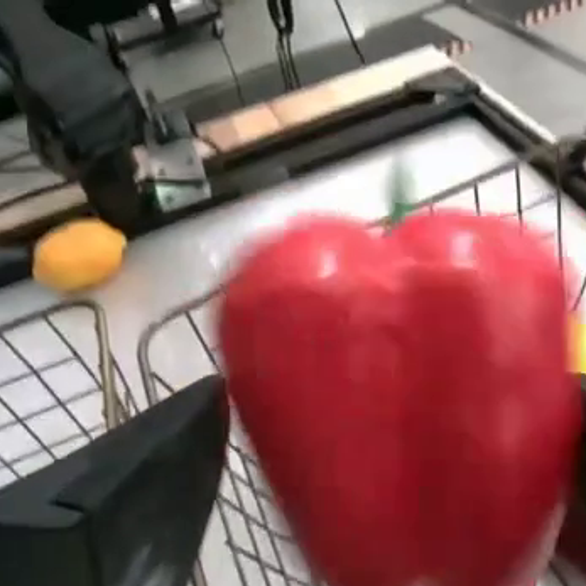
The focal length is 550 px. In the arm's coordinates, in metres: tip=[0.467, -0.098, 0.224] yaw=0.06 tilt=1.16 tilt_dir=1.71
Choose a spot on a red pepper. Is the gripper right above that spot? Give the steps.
Red pepper: pixel (401, 401)
Where the gripper would land: (400, 402)
Error right in the picture ≈ 0.001 m
Error up in the picture ≈ -0.012 m
Picture right, in the arm's axes = (cos(yaw), sin(yaw)) = (cos(0.06), sin(0.06)) = (0.998, 0.060)
Picture up, in the arm's axes = (-sin(yaw), cos(yaw)) = (-0.060, 0.998)
Move = error right × picture right + error up × picture up = 0.001 × (0.998, 0.060) + (-0.012) × (-0.060, 0.998) = (0.002, -0.012) m
Goal = tip + move = (0.467, -0.098) + (0.002, -0.012) = (0.469, -0.110) m
Distance to move = √(0.002² + (-0.012)²) = 0.012 m
Lined up (within 0.02 m)? 0.012 < 0.02, so yes
